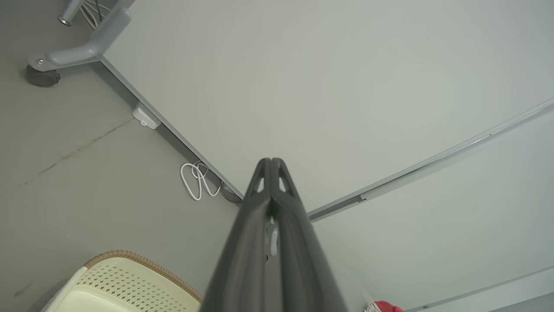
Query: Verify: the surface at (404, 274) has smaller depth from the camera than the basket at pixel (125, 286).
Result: no
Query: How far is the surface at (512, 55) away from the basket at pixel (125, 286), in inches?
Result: 46.3 in
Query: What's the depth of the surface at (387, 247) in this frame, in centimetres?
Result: 106.7 cm
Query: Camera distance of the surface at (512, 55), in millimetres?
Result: 597 mm
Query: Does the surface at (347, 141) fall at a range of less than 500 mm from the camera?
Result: no
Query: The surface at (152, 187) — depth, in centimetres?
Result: 66.6 cm
